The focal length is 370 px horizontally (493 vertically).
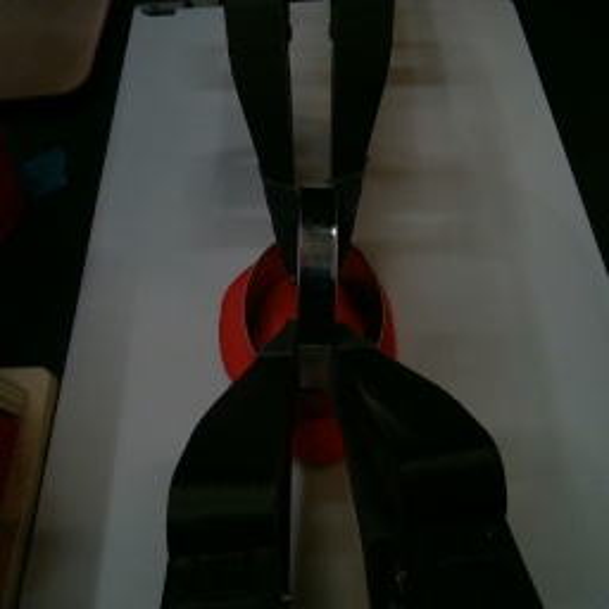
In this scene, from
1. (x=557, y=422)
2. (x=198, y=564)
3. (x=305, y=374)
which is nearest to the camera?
(x=198, y=564)

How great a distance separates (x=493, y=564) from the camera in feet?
0.22

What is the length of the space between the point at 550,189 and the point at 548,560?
12.7 centimetres

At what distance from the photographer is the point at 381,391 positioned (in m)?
0.10

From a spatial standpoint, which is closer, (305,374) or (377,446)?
(377,446)

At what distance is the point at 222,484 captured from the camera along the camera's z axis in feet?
0.23

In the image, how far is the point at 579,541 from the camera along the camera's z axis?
5.48 inches

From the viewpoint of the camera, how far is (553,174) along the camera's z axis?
0.18 m

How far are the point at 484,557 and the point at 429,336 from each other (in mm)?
98

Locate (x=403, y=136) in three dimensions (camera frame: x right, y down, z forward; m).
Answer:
(0.049, -0.066, 0.190)

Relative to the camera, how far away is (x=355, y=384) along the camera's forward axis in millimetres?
101

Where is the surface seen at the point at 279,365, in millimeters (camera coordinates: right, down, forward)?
(-8, 12, 109)

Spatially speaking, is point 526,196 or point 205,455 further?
point 526,196

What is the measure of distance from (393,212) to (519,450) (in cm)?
9.3

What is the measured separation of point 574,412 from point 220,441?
148 millimetres

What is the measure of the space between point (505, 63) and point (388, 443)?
0.655 feet

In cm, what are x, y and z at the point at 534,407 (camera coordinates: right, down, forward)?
(9.4, 3.1, 15.2)

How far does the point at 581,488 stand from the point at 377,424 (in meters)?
0.11

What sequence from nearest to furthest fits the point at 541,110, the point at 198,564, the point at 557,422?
the point at 198,564 → the point at 557,422 → the point at 541,110

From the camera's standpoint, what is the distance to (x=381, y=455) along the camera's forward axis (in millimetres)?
82

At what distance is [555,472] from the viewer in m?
0.15

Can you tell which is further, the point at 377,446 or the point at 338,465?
the point at 338,465

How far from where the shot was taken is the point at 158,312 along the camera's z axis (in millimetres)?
164
